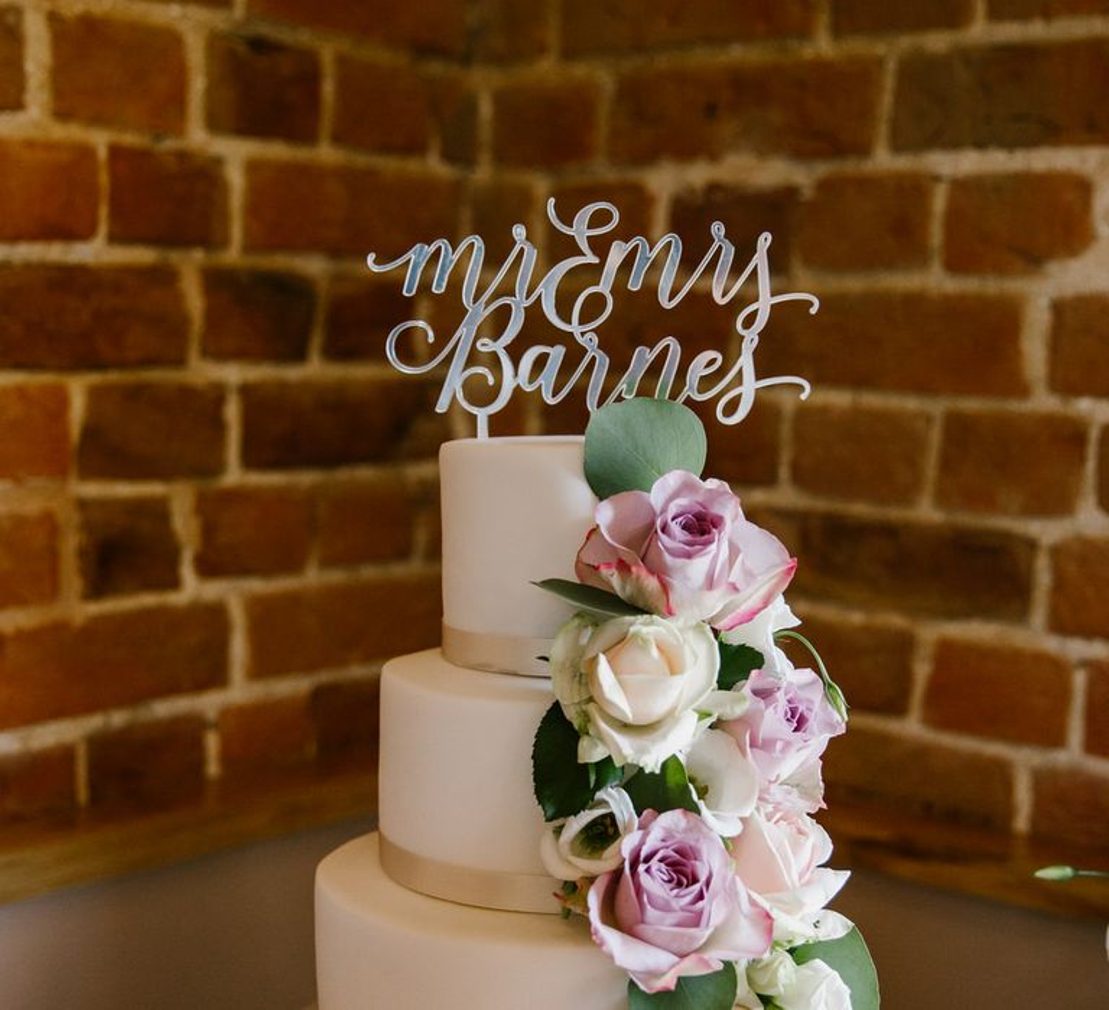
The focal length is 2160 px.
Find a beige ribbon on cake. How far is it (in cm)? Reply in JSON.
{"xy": [470, 882], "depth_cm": 105.2}
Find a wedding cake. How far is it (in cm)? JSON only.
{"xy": [594, 686], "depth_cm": 97.4}
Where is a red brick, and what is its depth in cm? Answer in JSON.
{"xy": [909, 564], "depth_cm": 128.7}
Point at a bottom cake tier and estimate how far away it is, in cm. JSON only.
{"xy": [444, 950], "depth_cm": 101.3}
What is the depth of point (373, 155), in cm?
139.7
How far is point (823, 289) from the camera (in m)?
1.31
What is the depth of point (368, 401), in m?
1.41
